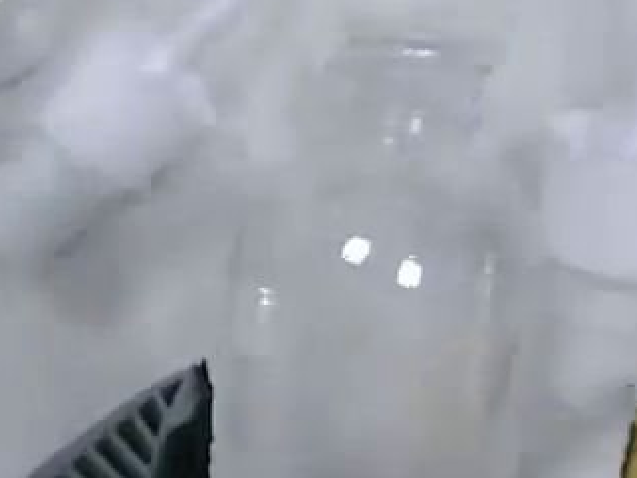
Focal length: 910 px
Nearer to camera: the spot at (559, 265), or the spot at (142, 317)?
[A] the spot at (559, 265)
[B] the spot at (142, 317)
A
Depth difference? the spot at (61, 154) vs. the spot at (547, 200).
2.1 cm
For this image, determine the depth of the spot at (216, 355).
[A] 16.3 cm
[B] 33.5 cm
A
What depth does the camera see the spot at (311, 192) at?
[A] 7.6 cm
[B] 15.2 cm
B
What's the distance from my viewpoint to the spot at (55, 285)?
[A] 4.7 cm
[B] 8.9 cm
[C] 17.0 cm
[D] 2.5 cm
C
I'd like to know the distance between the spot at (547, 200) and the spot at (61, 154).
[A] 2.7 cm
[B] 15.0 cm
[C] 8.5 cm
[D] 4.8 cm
C
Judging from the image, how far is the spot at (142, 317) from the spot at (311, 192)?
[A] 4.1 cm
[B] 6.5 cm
A
